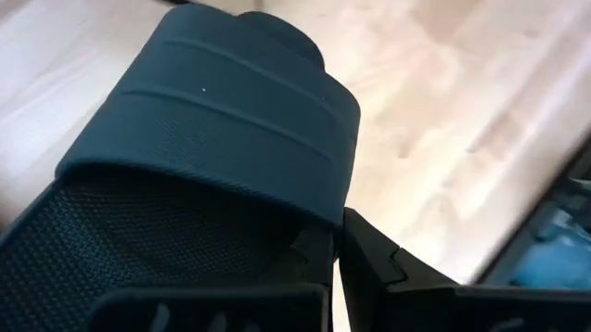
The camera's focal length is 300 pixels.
farther from camera: the spot at pixel (428, 241) or the spot at pixel (267, 91)?
=> spot at pixel (428, 241)
What is the depth value of the spot at pixel (70, 256) in inches? Digits only.
=> 3.0
More than 1.7 inches between the camera and the spot at pixel (168, 126)?
=> yes
What distance is the spot at pixel (116, 158) from the camera at in inches? Digits only.
=> 3.2
Can you tell if the spot at pixel (146, 170) is more than 2.3 inches away from the camera?
=> yes
Please give distance of the spot at pixel (267, 91) from the spot at pixel (254, 189). I need it in inches. Digits only.
=> 1.5
